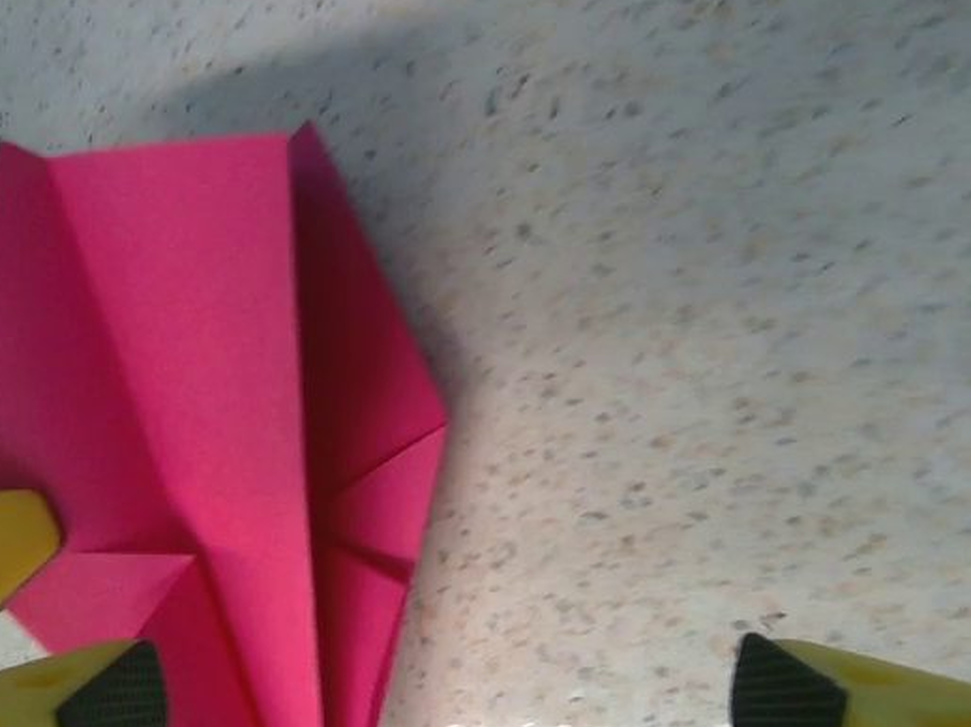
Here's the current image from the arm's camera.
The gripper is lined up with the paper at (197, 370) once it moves 2.2 in to the left and 0.3 in up.
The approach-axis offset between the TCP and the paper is 3.1 in.
